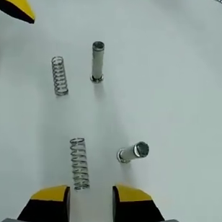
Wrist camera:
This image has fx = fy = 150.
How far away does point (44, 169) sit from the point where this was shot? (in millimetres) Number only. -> 139
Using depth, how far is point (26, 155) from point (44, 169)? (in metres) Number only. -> 0.027
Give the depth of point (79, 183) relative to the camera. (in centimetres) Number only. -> 13.9
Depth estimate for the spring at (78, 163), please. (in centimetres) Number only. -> 14.7
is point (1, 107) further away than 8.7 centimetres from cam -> Yes
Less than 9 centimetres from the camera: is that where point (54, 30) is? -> No
